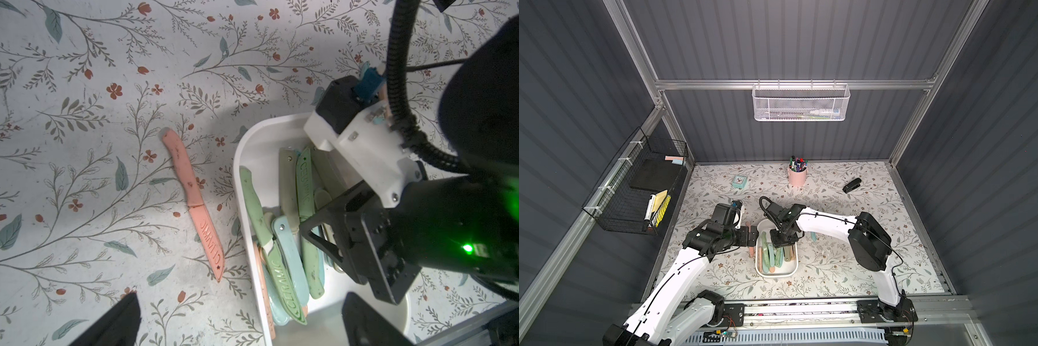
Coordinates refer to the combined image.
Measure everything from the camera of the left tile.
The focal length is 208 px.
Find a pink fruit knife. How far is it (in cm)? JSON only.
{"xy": [191, 198], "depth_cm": 23.5}
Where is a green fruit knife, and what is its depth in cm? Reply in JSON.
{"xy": [305, 187], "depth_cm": 26.0}
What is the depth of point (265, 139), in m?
0.231
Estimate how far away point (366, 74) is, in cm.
14.7
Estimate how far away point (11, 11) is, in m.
0.219
